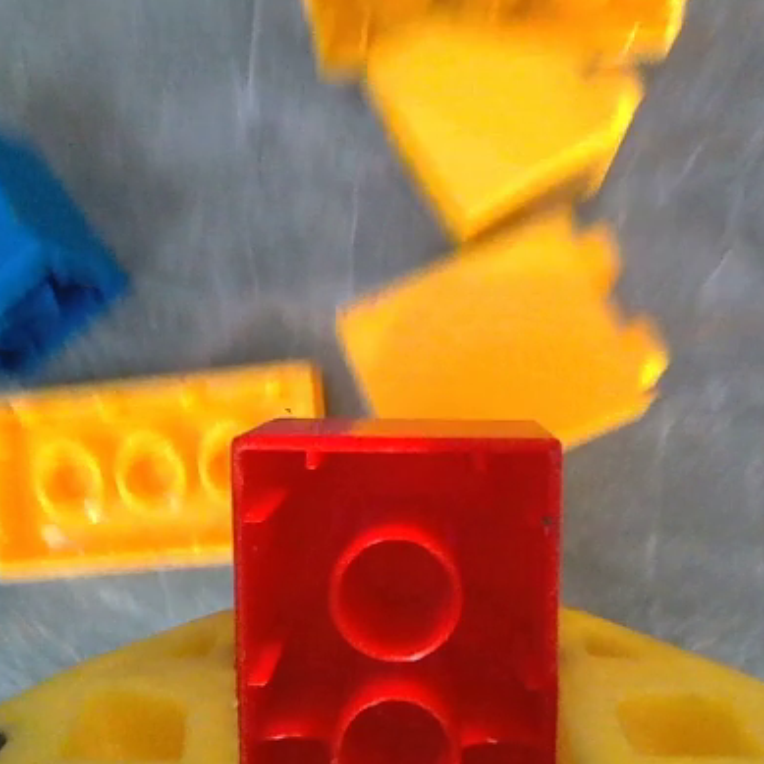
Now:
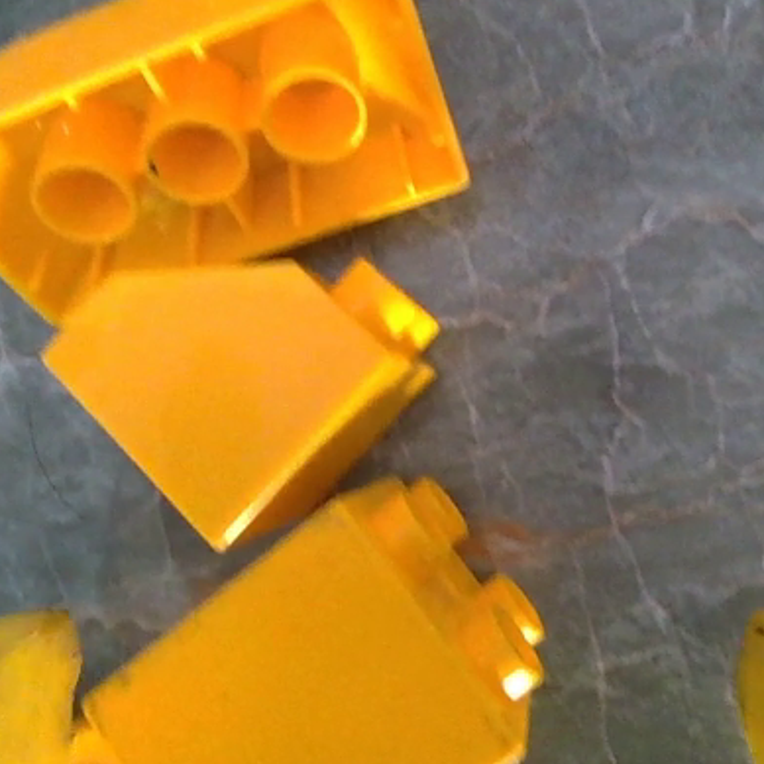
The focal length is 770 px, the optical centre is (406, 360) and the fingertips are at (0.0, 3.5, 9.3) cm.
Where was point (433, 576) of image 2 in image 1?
[610, 295]
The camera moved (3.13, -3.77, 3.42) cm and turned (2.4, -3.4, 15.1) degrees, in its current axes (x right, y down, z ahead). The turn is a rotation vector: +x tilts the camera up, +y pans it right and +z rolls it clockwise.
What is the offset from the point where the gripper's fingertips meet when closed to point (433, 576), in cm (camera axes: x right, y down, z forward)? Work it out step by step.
Match in image 1: (610, 295)
Lens distortion: small
With the camera's turn undone = (610, 295) rotated by (-2.4, 3.4, -15.1) degrees = (638, 269)
Shift in y = 269 - 576 = -307 px
Pixels from centre = 269 - 360 = -91 px
Depth = (focal length * move down - pixels from centre * move ahead) / shift = (770 * (-3.77) - (-91) * 3.42) / (-307) = (-2902.9 - (-311.22)) / (-307) = -2591.68 / (-307) = 8.4 cm
Right of the camera = (x - centre x) * depth / focal length = (433 - 406) * 8.4 / 770 = 0.3 cm
Down from the camera = (y - centre y) * depth / focal length = (576 - 360) * 8.4 / 770 = 2.4 cm
Offset = (right, down, depth) - fingertips = (0.3, 2.4, 8.4) - (0.0, 3.5, 9.3) = (0.3, -1.1, -0.9) cm
Is that point where the fingertips would close? maybe
